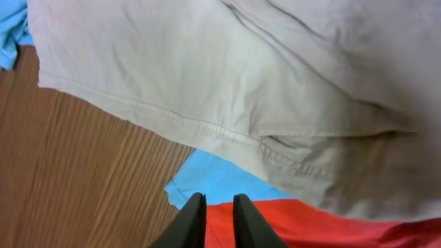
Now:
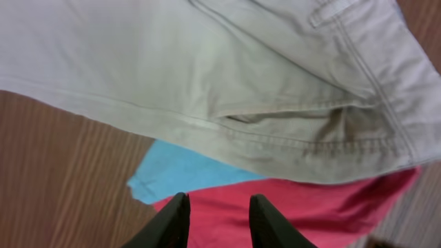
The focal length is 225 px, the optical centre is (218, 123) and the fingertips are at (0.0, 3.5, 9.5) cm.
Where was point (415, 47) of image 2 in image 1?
out of view
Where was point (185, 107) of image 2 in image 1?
[227, 121]
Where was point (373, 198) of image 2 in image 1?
[422, 233]
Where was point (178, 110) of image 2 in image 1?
[220, 124]
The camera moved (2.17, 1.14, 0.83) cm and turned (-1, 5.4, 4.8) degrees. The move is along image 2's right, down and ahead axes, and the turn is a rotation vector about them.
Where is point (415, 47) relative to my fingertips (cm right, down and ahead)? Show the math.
Match in image 1: out of view, so can't triangulate
Depth ≈ 19.1 cm
Right of the camera ≈ 17.0 cm
Down from the camera ≈ -6.5 cm
From the fingertips = (right, down, depth) - fingertips = (17.0, -6.5, 19.1) - (0.0, 3.5, 9.5) = (17.0, -10.0, 9.6) cm
Would closing now pinch that exact spot? no
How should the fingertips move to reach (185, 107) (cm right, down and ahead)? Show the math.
Match in image 1: (227, 121)
Lens distortion: small
Corrected for the turn = (227, 121) rotated by (1, -5.4, -4.8) degrees = (205, 117)
Parallax in x = 205 - 185 = 20 px
Pixels from centre = 205 - 218 = -13 px
Depth = (focal length × move right - pixels from centre × move ahead) / parallax = (225 × 2.17 - (-13) × 0.83) / 20 = (488.25 - (-10.79)) / 20 = 499.04 / 20 = 25.0 cm
Right of the camera = (x - centre x) × depth / focal length = (185 - 218) × 25.0 / 225 = -3.7 cm
Down from the camera = (y - centre y) × depth / focal length = (107 - 123) × 25.0 / 225 = -1.8 cm
From the fingertips = (right, down, depth) - fingertips = (-3.7, -1.8, 25.0) - (0.0, 3.5, 9.5) = (-3.7, -5.3, 15.5) cm
Would closing now pinch that exact spot? no
